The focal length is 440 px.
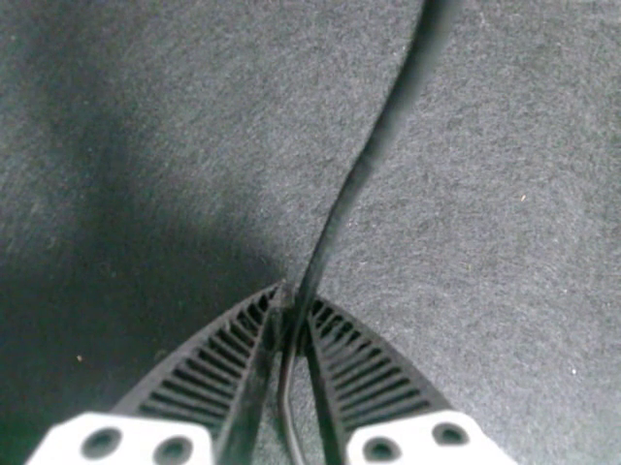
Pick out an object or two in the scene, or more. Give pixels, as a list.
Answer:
- black cable (388, 127)

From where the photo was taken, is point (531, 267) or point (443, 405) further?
point (531, 267)

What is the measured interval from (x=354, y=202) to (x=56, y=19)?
113 mm

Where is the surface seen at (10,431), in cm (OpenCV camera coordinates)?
(-9.1, 5.8, 12.7)

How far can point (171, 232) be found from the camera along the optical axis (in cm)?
13.6

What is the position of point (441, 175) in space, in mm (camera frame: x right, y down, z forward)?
(39, -19, 145)

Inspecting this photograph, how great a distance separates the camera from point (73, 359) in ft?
0.427

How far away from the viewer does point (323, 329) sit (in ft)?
0.361

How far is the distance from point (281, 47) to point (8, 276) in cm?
11.1

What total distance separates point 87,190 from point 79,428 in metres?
0.084

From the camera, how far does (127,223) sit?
0.136 meters

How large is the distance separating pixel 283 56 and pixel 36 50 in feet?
0.258

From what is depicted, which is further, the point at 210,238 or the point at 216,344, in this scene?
the point at 210,238

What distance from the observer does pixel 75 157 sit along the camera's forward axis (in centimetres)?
13.6

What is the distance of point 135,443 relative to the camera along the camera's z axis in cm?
7.0

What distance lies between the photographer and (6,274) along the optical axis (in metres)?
0.132

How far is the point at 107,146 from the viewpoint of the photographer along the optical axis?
0.138 m
